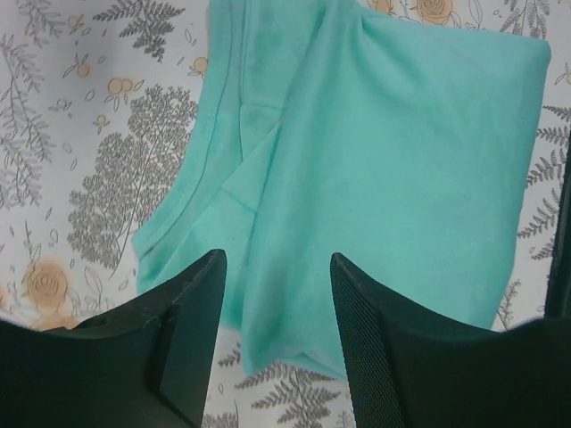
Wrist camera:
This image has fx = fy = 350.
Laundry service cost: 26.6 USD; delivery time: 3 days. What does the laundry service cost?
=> 26.6 USD
If you stretched a string from the point at x=538, y=40 straight to the point at x=369, y=84, how long would it be? Give it in centimetres.
=> approximately 11.2 cm
Please determine how far apart the point at x=392, y=176 and the point at x=384, y=151 are. Give it in centimetres.
=> approximately 1.6 cm
What's the depth of the point at x=384, y=151 in this frame? Give it in centimetres.
=> approximately 21.5 cm
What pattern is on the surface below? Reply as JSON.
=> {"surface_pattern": "leaves and flowers"}
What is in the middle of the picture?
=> It is a piece of teal fabric, partly folded.
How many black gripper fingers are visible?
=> There are two black gripper fingers.
